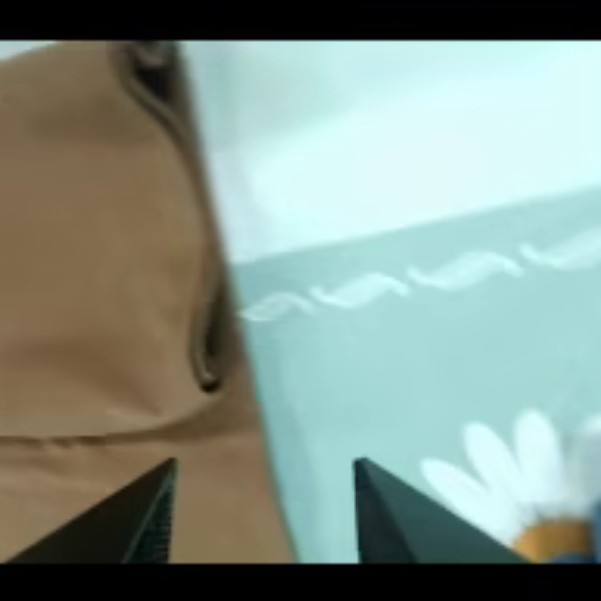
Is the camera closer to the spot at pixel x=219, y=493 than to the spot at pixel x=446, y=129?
no
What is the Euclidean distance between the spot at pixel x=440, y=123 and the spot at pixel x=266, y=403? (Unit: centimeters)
roughly 12.7 centimeters
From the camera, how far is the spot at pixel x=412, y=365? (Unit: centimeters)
roughly 26.4 centimeters
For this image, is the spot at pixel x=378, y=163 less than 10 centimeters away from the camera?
no
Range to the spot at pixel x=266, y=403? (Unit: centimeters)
roughly 28.7 centimeters
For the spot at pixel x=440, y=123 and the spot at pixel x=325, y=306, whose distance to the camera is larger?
the spot at pixel x=325, y=306
